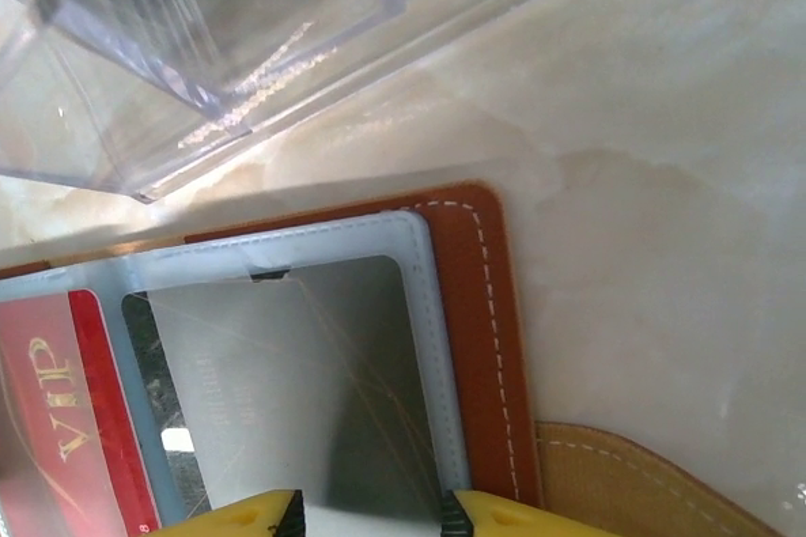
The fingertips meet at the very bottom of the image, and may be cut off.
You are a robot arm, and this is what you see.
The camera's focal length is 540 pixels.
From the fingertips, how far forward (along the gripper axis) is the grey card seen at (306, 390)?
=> 1.6 cm
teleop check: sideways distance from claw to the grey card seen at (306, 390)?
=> left: 1.3 cm
